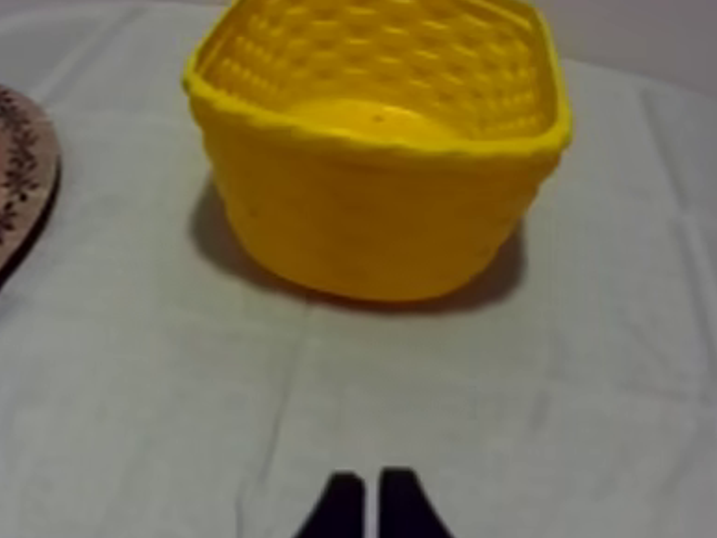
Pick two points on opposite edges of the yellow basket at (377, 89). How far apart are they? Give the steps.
Real size ~ 16.0 cm
Edge pixels: (204, 139), (567, 139)
Size in pixels = 567 - 204 = 363 px
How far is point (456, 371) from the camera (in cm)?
34.1
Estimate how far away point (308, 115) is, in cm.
46.5
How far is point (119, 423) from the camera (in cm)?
29.2
